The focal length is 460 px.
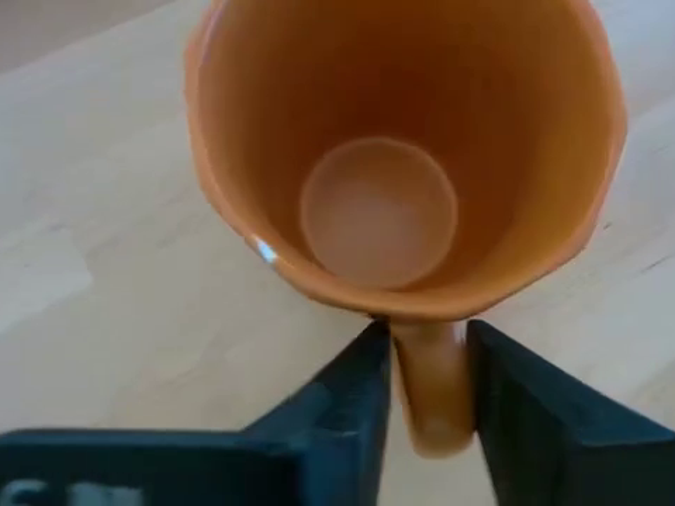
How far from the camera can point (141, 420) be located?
0.181 meters

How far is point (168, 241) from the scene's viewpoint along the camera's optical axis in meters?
0.193

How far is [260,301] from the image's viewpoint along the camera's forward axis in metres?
0.187

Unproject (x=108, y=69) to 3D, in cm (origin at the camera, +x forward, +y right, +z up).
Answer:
(20.6, -9.8, 7.9)

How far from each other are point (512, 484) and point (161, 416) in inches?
5.77

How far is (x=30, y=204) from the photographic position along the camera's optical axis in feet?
0.645

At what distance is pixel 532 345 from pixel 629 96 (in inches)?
4.90

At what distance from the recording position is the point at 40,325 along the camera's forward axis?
18.8 cm

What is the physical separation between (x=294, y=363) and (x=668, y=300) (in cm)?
16.0

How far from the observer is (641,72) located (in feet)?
0.651

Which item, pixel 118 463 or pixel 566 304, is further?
pixel 566 304

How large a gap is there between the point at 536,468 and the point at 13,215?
0.696 feet

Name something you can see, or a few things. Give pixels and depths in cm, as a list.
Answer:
- orange mug (394, 155): 16.7 cm

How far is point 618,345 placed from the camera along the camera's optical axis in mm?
177

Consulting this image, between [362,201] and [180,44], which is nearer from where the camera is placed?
[362,201]

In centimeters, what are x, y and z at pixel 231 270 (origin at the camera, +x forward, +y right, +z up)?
(19.0, -4.2, -0.7)

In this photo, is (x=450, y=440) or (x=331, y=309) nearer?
(x=450, y=440)

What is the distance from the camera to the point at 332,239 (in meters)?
0.164
